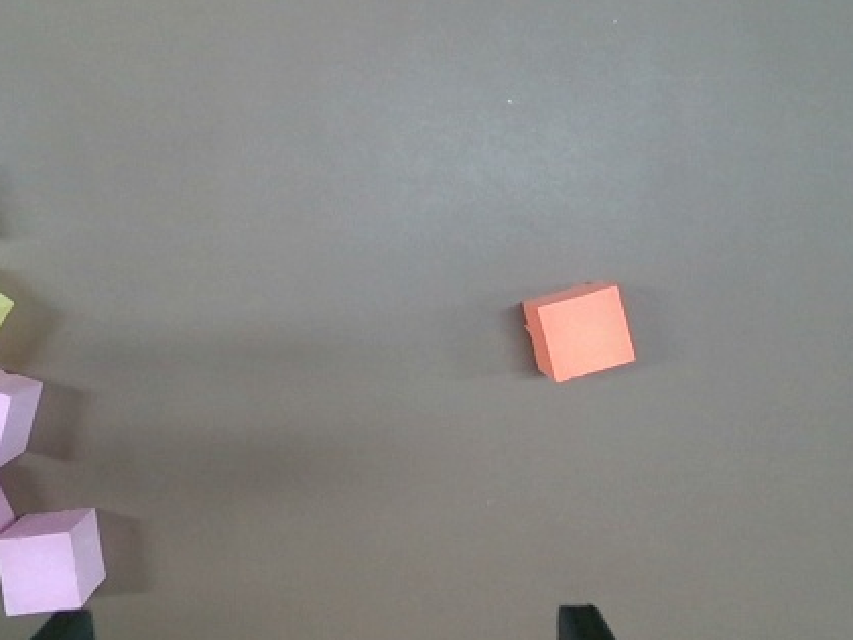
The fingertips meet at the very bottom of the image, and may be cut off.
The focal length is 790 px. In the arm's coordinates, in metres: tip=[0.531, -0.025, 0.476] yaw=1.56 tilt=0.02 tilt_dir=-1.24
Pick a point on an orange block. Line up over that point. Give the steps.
Orange block: pixel (575, 324)
Where the gripper would land: (370, 335)
Error right in the picture ≈ 0.151 m
Error up in the picture ≈ 0.014 m
Picture right, in the arm's axes = (cos(yaw), sin(yaw)) = (cos(1.56), sin(1.56)) = (0.011, 1.000)
Picture up, in the arm's axes = (-sin(yaw), cos(yaw)) = (-1.000, 0.011)
Move = error right · picture right + error up · picture up = 0.151 · (0.011, 1.000) + 0.014 · (-1.000, 0.011) = (-0.012, 0.151) m
New position = tip + move = (0.531, -0.025) + (-0.012, 0.151) = (0.519, 0.126) m
Distance to move = √((-0.012)² + 0.151²) = 0.151 m
Lined up before the move (within 0.02 m)? 0.151 ≥ 0.02, so no
